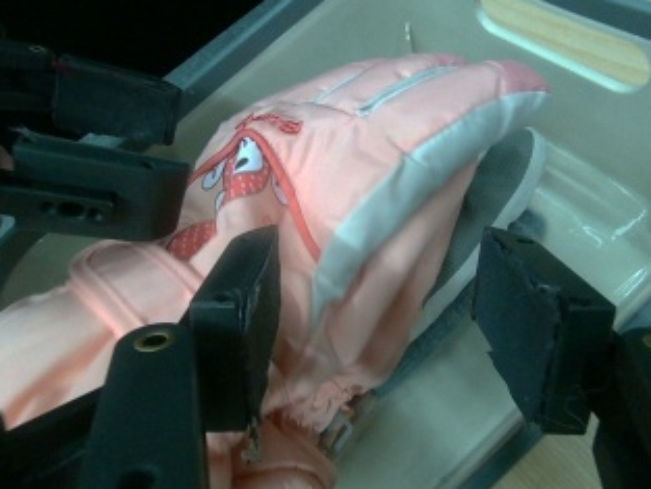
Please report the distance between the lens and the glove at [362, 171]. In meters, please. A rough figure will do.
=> 0.11 m.
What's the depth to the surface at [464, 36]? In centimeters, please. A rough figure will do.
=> Approximately 23 cm.
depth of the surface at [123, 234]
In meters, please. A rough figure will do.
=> Somewhere near 0.10 m.
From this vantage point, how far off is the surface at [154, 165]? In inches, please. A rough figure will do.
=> It's about 4 in away.
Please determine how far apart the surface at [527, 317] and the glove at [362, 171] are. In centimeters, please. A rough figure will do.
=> approx 5 cm
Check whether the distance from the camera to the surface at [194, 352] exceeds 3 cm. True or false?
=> true
